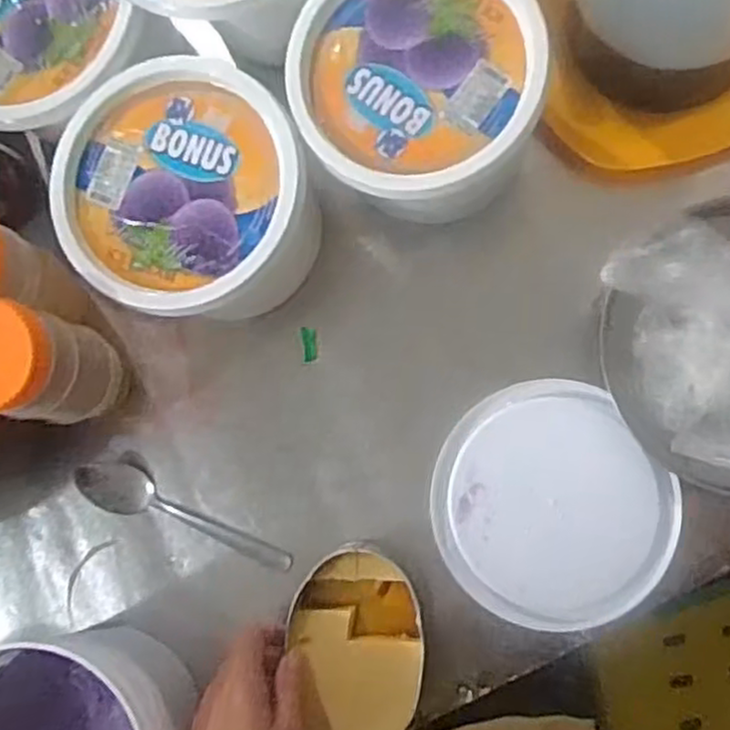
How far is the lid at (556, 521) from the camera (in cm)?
53.1
